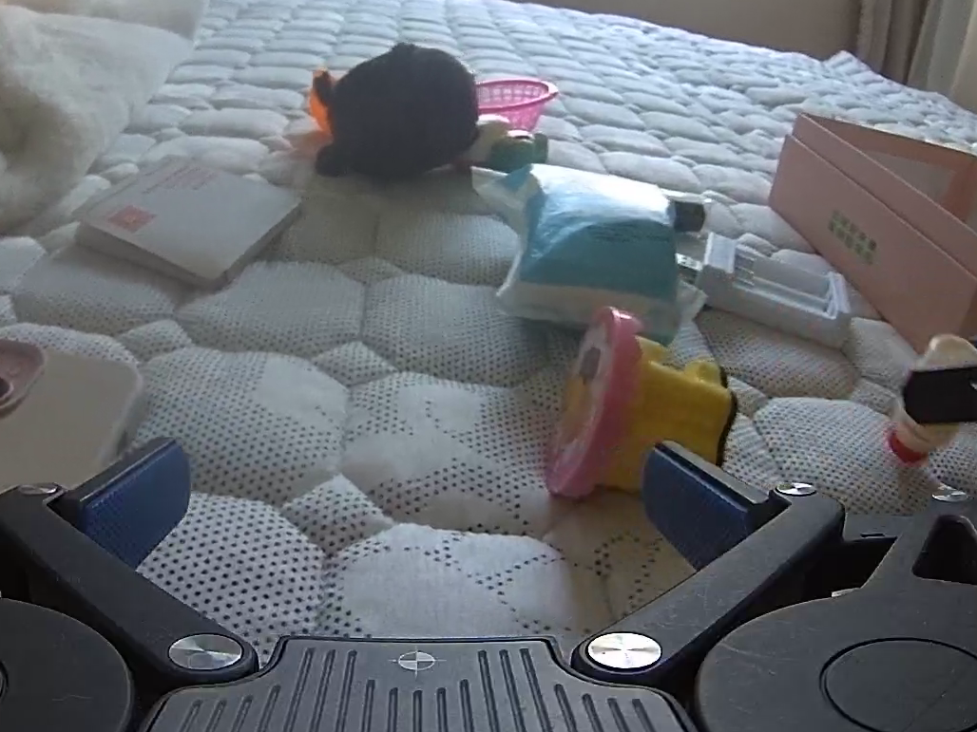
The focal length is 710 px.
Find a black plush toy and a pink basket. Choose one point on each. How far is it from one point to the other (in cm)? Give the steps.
Black plush toy: pixel (403, 116), depth ≈ 36.6 cm
Pink basket: pixel (519, 99), depth ≈ 49.7 cm
Gap in the image plane ≈ 9.2 cm
Depth gap = 49.7 − 36.6 = 13.1 cm
Straight-line distance = √(gap in the image plane² + depth gap²) = √(9.2² + 13.1²) = 16.0 cm
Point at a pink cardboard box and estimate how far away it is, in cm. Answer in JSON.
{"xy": [947, 244], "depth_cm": 26.5}
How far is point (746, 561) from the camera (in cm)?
7.6
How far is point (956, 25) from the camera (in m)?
1.636
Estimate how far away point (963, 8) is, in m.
1.592
